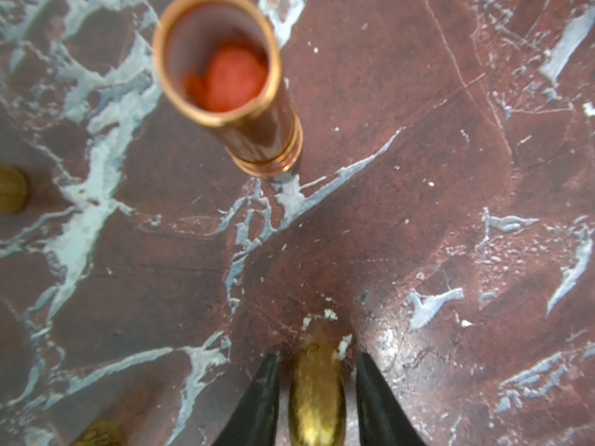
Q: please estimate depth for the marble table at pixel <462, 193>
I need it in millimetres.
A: 95mm
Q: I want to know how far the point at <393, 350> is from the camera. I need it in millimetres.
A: 99mm
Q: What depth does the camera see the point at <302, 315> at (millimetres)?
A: 101mm
